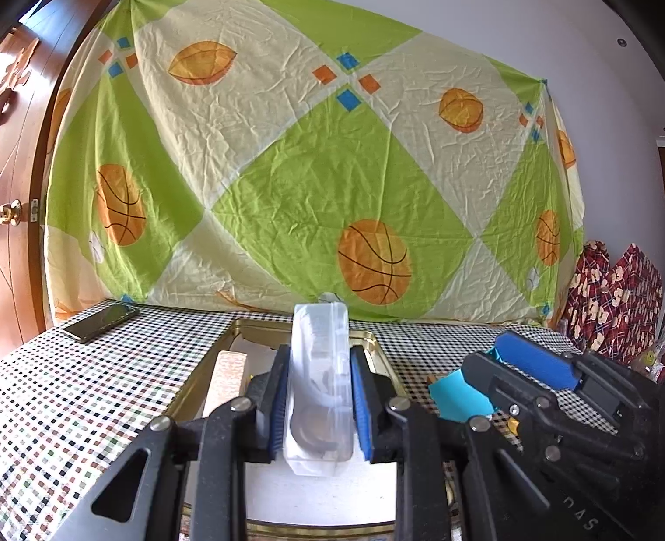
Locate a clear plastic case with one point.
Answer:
(321, 380)

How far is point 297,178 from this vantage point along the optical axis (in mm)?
444

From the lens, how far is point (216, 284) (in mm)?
474

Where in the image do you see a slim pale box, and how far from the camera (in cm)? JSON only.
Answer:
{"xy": [227, 376], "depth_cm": 18.9}

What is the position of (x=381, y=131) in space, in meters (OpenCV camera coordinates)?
(0.096, -0.266, 0.458)

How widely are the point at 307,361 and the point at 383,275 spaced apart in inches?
16.37

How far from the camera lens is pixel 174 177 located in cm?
41.4

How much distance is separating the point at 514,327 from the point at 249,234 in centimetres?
66.9

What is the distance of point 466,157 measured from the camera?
19.70 inches

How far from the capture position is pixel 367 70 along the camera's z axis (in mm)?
430

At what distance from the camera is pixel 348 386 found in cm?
9.7

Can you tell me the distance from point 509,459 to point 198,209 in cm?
51.6

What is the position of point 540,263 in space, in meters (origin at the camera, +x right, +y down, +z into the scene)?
(0.588, -0.031, 0.585)

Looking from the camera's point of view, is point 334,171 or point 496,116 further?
point 496,116

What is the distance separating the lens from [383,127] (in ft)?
1.500

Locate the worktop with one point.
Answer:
(65, 402)

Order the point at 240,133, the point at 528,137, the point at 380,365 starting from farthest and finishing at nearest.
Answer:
1. the point at 528,137
2. the point at 240,133
3. the point at 380,365

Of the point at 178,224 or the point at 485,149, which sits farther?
the point at 485,149

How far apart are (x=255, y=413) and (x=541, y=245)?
0.801 meters

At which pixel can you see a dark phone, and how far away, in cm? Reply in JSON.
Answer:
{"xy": [100, 322], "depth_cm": 32.2}

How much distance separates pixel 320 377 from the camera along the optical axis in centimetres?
10.0
